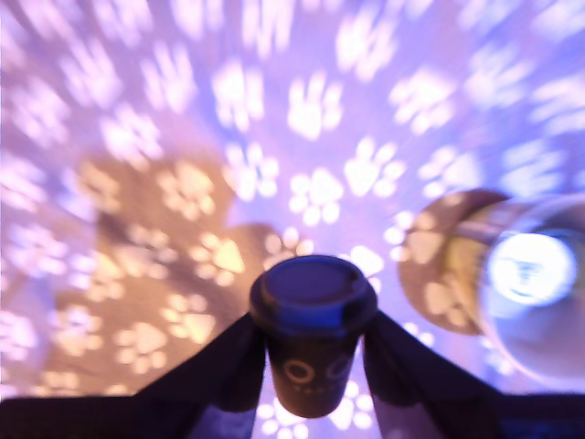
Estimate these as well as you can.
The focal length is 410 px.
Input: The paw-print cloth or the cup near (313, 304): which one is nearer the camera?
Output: The cup
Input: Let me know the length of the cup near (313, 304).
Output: 4.2cm
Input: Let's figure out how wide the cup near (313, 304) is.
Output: 2.9cm
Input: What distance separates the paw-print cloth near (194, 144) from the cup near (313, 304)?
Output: 17.6cm
